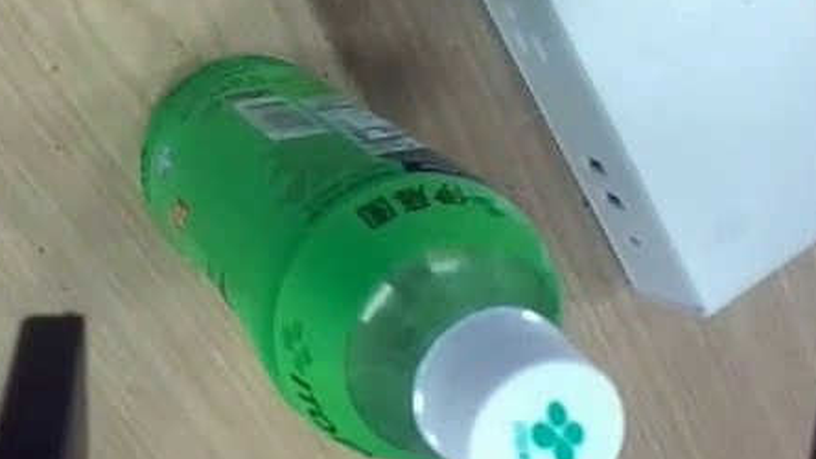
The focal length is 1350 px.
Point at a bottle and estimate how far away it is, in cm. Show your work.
Location: (378, 266)
Edge pixels: (301, 414), (459, 170)
Size in the image = √((459 - 301)² + (414 - 170)²) = 291 px
True size ≈ 6.3 cm
Depth = focal length · true size / size in the image = 1350 · 6.3 / 291 = 29.2 cm
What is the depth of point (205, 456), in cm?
47.2
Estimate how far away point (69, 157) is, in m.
0.432
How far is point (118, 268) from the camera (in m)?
0.446
